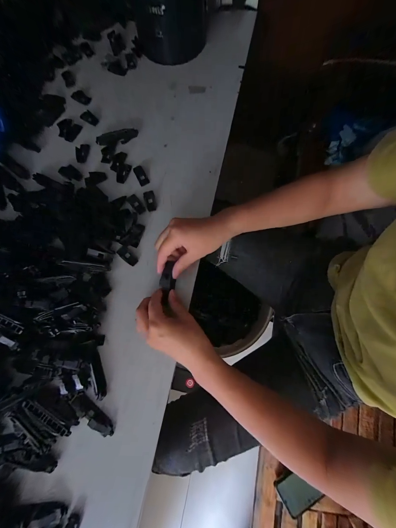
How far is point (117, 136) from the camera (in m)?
0.398
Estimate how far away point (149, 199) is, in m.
0.381
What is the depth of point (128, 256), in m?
0.361
